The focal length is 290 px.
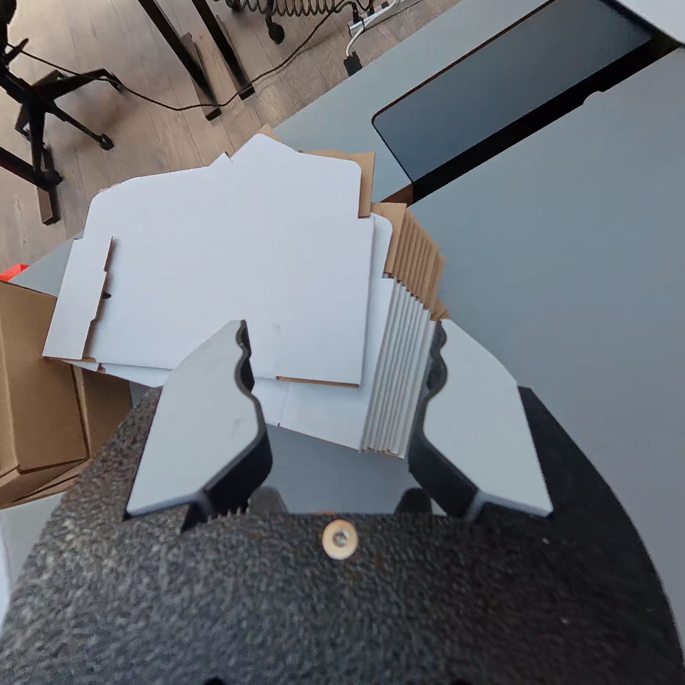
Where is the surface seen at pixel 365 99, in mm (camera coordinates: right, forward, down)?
(24, 308, -260)

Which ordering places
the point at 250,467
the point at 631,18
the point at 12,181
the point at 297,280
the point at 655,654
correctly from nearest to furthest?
the point at 655,654 < the point at 250,467 < the point at 297,280 < the point at 631,18 < the point at 12,181

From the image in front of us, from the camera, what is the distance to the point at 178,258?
0.692ft

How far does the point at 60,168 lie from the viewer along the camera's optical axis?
62.89 inches

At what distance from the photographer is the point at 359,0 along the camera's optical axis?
4.171 ft

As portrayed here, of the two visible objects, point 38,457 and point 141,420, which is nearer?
point 141,420

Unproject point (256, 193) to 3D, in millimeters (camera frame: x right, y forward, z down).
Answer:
(-60, 200, -104)

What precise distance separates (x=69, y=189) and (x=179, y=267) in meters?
2.05

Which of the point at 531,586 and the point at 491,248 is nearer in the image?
the point at 531,586

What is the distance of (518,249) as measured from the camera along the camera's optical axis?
0.791 ft

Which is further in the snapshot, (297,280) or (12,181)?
(12,181)

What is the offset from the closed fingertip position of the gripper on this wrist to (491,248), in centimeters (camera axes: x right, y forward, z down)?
(12.9, 10.4, -7.0)

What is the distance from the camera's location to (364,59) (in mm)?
1233

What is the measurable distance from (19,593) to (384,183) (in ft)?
1.06

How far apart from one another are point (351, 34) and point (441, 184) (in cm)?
152.2

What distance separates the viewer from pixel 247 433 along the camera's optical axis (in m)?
0.07

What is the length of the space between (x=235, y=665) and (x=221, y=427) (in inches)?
1.76

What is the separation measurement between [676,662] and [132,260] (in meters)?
0.30

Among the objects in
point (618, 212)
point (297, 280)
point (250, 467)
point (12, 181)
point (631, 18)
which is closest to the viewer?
point (250, 467)

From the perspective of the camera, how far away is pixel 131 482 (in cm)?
6.1

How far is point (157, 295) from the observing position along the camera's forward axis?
0.691 ft

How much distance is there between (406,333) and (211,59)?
6.688 ft

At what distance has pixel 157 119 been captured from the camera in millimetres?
1470

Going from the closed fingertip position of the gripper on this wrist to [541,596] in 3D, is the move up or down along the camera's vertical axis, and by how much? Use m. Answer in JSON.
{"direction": "down", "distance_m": 0.049}

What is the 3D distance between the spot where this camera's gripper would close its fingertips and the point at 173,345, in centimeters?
13.1

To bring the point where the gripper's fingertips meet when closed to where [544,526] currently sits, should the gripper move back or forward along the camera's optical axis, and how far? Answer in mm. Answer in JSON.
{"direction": "back", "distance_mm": 89}

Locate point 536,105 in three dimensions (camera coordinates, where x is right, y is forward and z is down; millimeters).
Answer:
(175, 260, -215)
